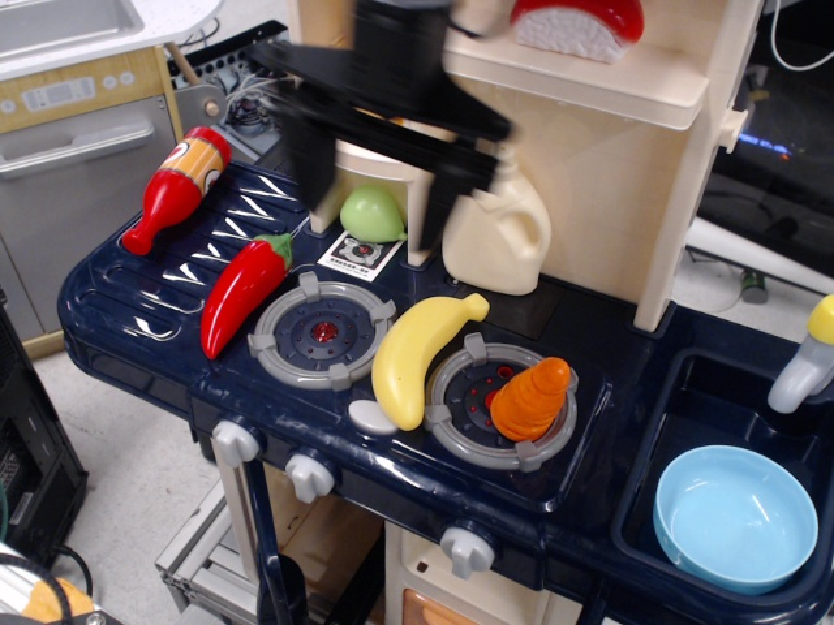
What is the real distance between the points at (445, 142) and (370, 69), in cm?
4.6
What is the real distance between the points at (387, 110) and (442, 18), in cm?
3.9
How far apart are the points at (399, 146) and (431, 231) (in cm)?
3.9
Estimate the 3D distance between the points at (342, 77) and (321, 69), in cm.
0.9
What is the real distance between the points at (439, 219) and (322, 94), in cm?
7.2
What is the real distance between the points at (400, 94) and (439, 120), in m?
0.018
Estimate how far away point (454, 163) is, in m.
0.309
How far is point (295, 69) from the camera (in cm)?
30.9
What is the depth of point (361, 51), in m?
0.289
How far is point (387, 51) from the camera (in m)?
0.285
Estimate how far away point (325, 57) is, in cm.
31.7
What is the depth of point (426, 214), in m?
0.330
